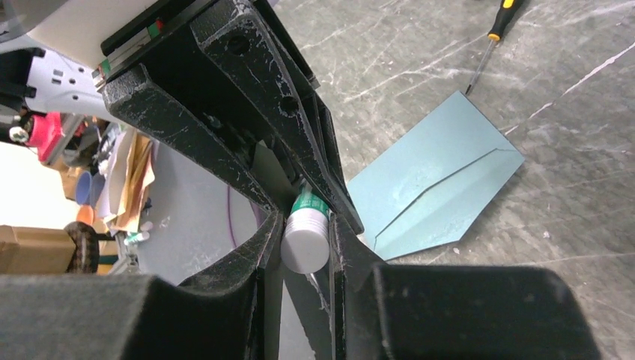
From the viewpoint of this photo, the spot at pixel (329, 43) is 22.4 inches away.
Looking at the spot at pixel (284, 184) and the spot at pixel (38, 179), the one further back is the spot at pixel (38, 179).
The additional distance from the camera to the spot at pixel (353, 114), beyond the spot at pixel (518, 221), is 5.9 inches.
